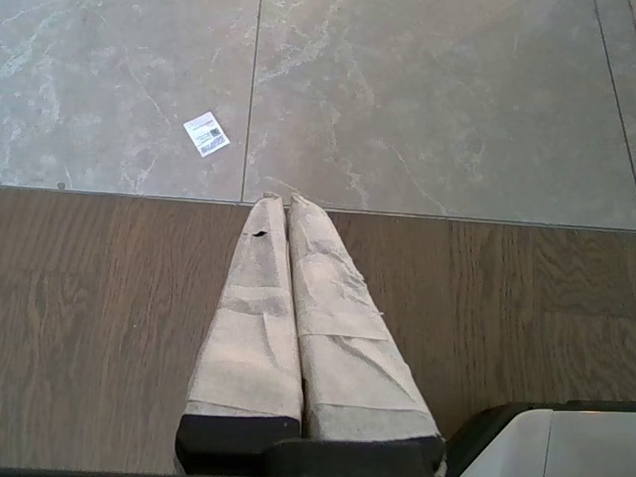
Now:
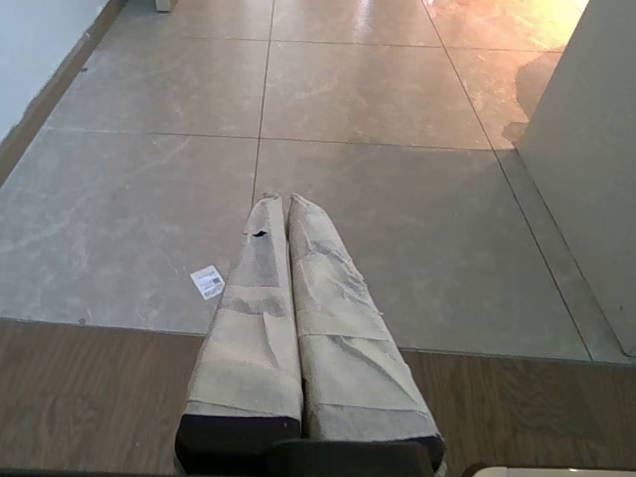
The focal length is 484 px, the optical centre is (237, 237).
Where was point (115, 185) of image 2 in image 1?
[84, 1]
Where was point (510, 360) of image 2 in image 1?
[551, 230]
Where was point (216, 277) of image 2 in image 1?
[214, 128]
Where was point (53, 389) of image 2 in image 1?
[37, 266]
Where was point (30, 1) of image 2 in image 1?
out of view
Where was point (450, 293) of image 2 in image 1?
[493, 146]
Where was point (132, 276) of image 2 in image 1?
[115, 127]
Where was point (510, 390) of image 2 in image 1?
[546, 264]
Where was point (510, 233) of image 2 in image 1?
[580, 64]
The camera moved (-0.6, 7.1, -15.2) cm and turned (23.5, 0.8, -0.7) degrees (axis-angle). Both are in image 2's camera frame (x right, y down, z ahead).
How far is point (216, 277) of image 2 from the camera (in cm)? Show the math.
In image 1: (214, 128)
Lens distortion: small
With the camera's turn undone = (214, 128) rotated by (-23.5, -0.8, 0.7) degrees = (207, 329)
Shift in y = 329 - 277 = 52 px
Pixels from centre = 329 - 237 = 92 px
Depth = (focal length * move down - pixels from centre * move ahead) / shift = (484 * 7.1 - 92 * (-15.2)) / 52 = (3436.4 - (-1398.4)) / 52 = 4834.8 / 52 = 93.0 cm
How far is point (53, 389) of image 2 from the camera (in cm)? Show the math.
In image 1: (37, 266)
Lens distortion: small
With the camera's turn undone = (37, 266) rotated by (-23.5, -0.8, 0.7) degrees = (3, 481)
Shift in y = 481 - 389 = 92 px
Pixels from centre = 481 - 237 = 244 px
Depth = (focal length * move down - pixels from centre * move ahead) / shift = (484 * 7.1 - 244 * (-15.2)) / 92 = (3436.4 - (-3708.8)) / 92 = 7145.2 / 92 = 77.7 cm
